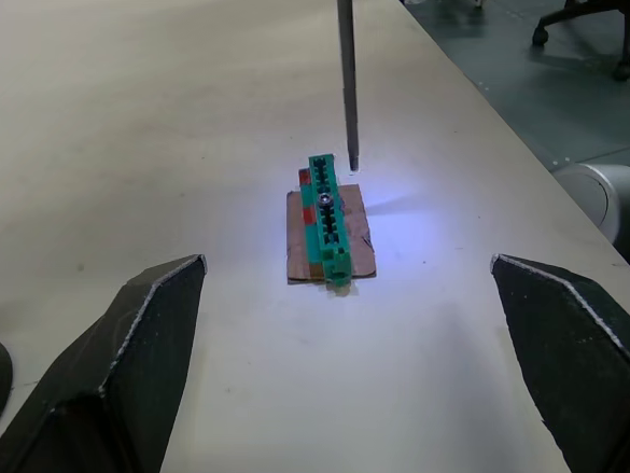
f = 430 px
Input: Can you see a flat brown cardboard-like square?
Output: Yes
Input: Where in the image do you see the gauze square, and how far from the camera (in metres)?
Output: Not in frame
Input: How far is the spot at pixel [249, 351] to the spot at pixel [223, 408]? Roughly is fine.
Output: 0.02 metres
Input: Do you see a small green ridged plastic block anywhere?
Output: Yes
